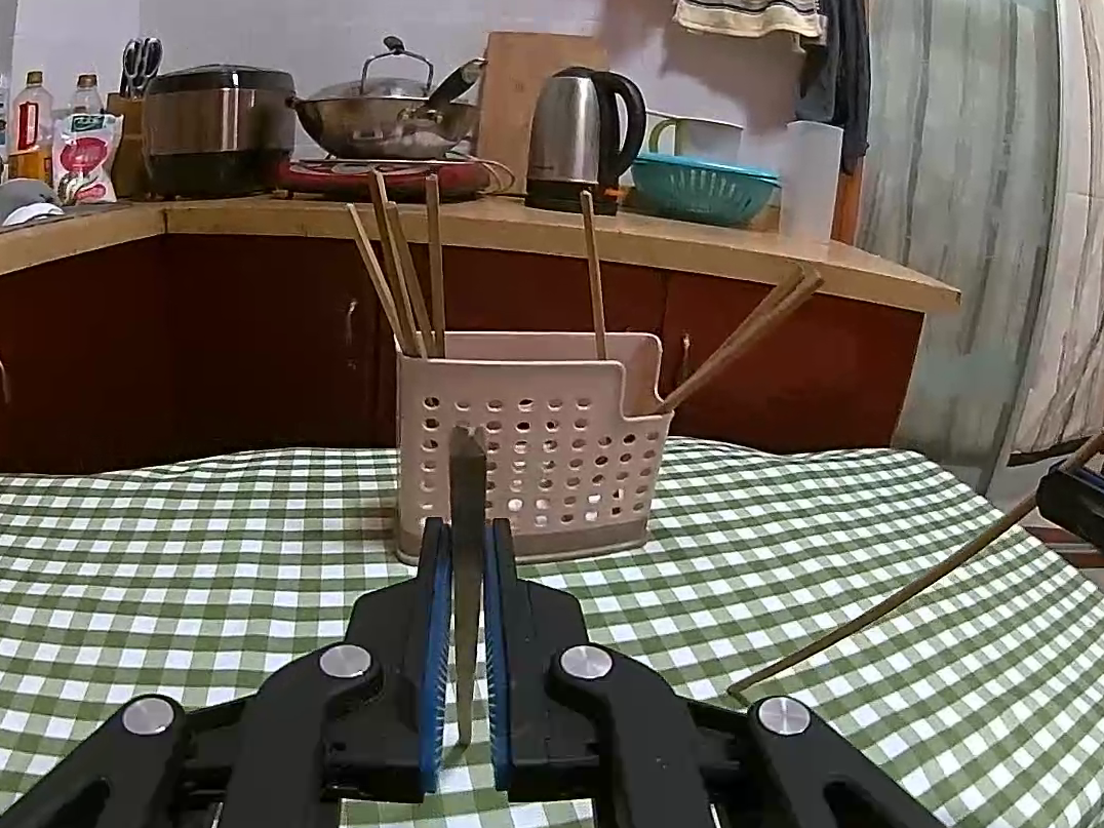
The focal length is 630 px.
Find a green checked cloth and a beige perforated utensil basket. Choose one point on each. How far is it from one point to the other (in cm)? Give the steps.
Green checked cloth: at (37, 602), depth: about 31.5 cm
Beige perforated utensil basket: at (573, 427), depth: about 39.1 cm
Difference in the image plane: about 35.6 cm
Depth difference = 39.1 - 31.5 = 7.6 cm
Distance = sqrt(difference in the image plane^2 + depth difference^2) = sqrt(35.6^2 + 7.6^2) = 36.4 cm
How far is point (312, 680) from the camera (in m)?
0.073
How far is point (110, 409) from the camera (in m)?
0.787
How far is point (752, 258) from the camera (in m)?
0.690
